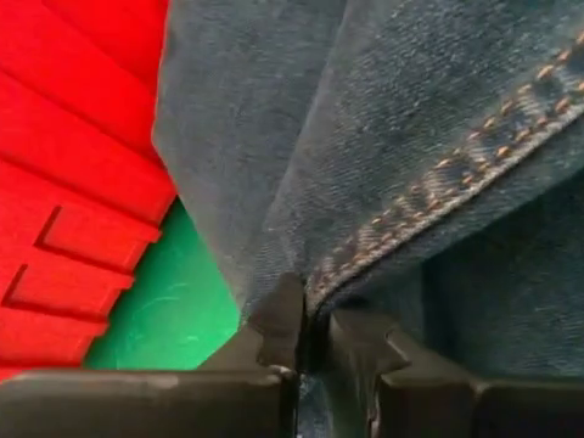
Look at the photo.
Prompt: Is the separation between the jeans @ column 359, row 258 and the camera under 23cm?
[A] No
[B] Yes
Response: [B]

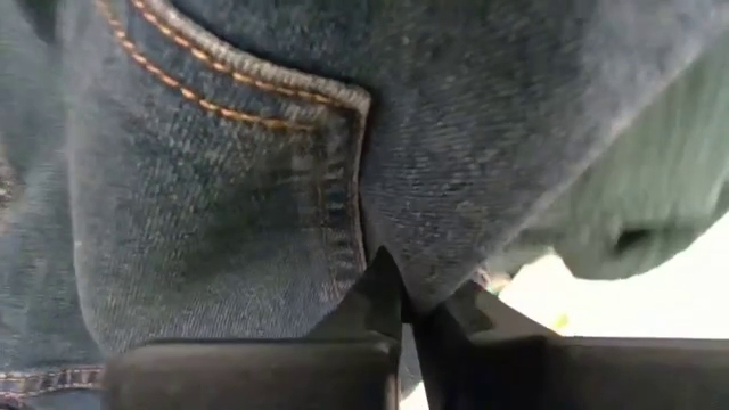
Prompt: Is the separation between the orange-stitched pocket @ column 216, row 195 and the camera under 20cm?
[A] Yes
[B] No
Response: [A]

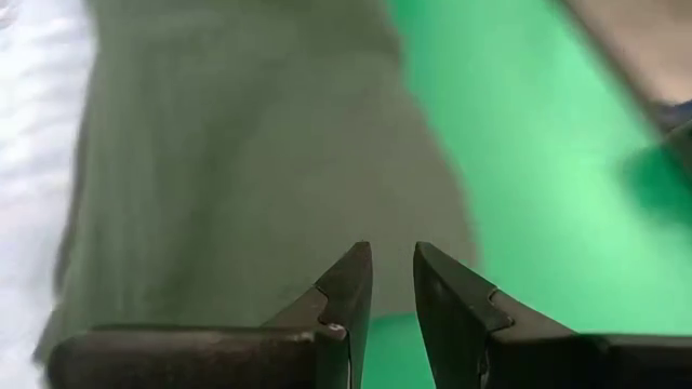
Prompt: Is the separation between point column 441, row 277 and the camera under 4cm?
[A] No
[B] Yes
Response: [A]

